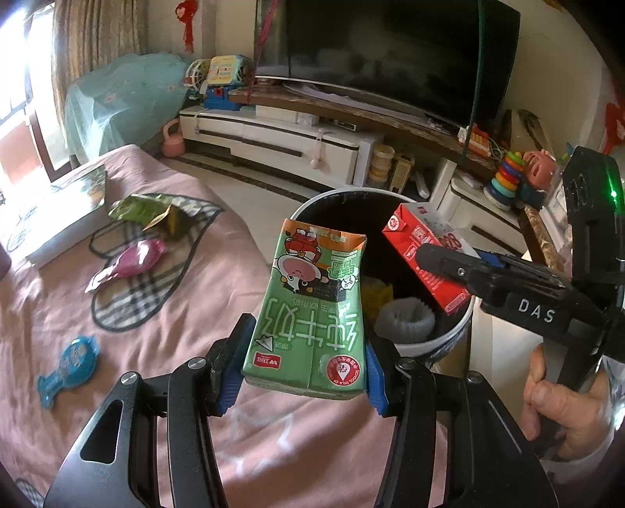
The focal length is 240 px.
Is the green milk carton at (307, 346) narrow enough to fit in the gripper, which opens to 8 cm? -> yes
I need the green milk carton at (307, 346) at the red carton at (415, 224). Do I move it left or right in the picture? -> right
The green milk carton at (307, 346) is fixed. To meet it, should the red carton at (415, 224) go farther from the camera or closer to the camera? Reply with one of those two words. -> closer
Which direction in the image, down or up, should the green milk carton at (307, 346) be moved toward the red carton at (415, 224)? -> up
